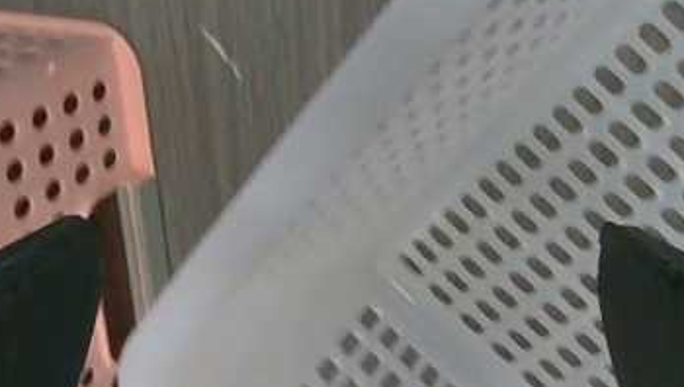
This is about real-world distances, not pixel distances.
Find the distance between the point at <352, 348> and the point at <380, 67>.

15.3 cm.

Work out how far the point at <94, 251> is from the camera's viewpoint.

15.1 cm.

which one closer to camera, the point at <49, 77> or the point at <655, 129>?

The point at <655, 129>.

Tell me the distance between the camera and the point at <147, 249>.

36.2 cm.

